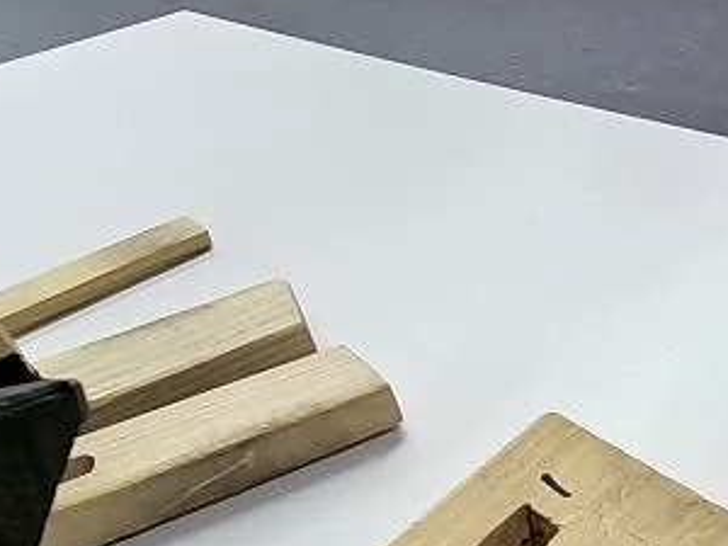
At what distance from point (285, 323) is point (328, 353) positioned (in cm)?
3.1

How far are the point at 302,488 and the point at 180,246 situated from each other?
0.583 feet

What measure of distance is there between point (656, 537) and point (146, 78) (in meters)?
0.569

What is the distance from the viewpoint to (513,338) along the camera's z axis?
29.9 centimetres

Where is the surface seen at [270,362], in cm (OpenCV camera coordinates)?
(-3.7, 3.6, 29.3)

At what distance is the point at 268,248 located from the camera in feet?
1.272

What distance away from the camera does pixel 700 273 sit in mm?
320

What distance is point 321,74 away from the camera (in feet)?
1.975

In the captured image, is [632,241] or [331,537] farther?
[632,241]

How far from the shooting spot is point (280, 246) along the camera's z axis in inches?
15.30

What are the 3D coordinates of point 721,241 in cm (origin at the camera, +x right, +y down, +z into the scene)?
(16.7, -1.5, 33.9)

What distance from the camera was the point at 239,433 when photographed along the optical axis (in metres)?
0.241

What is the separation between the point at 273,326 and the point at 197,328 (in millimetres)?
31

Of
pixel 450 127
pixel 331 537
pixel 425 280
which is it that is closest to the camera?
pixel 331 537

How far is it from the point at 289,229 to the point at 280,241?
0.012 m

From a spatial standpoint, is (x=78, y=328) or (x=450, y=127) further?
(x=450, y=127)

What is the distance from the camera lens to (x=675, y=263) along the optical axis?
1.081 ft

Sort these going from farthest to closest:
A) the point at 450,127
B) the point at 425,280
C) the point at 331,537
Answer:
the point at 450,127
the point at 425,280
the point at 331,537

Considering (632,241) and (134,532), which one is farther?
(632,241)

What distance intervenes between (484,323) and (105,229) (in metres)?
0.233

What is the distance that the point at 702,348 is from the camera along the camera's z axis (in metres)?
0.279

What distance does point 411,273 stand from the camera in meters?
0.352

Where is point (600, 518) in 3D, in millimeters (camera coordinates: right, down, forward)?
(64, 66, 189)
